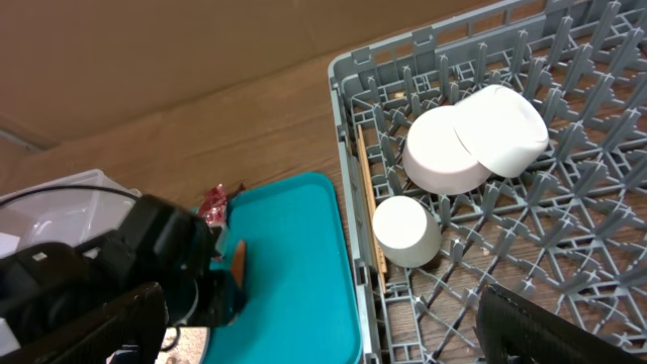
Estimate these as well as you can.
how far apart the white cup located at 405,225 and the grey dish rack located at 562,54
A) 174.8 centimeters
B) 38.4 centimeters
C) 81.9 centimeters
B
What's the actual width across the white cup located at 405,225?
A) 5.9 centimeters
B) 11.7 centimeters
A
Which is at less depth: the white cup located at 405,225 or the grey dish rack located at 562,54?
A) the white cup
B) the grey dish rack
A
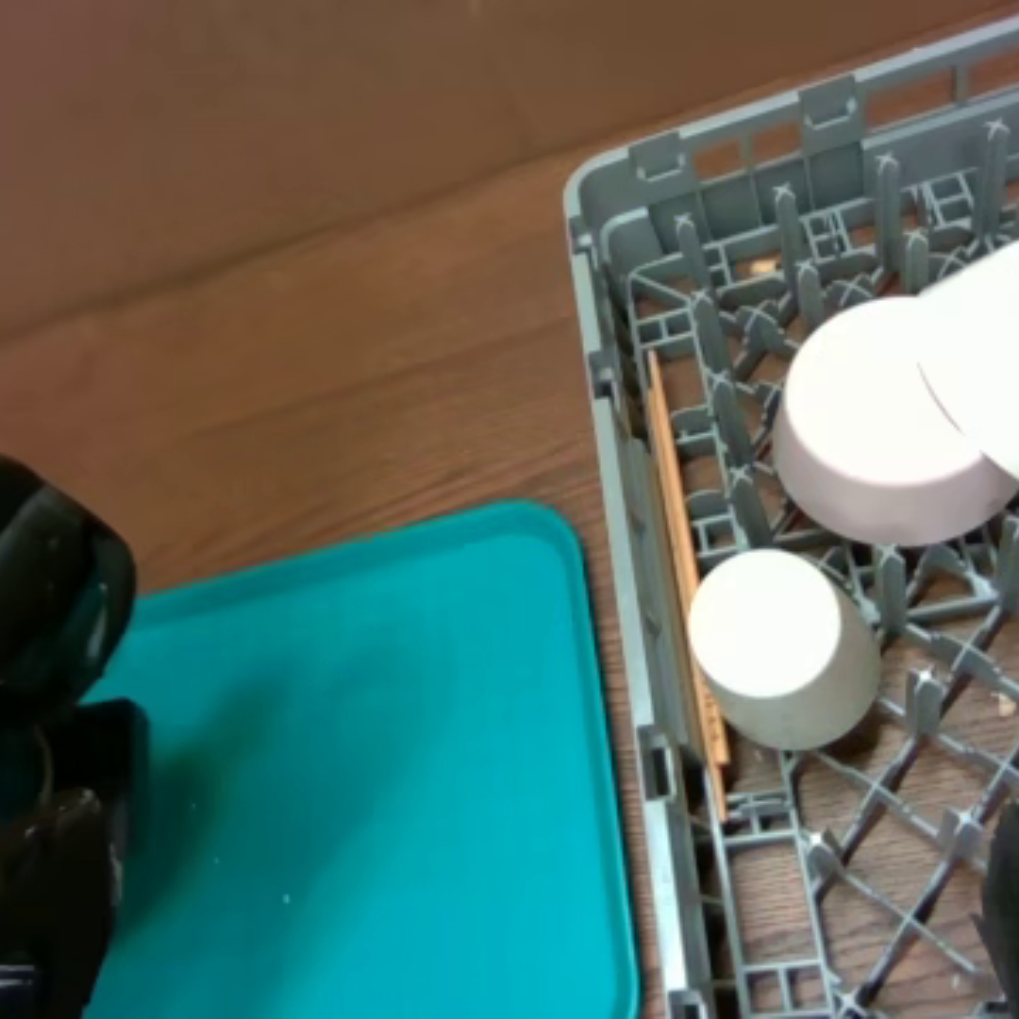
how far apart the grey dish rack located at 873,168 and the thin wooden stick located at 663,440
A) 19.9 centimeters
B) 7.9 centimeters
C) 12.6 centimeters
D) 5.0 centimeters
A
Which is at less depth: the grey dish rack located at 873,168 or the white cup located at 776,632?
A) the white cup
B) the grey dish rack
A
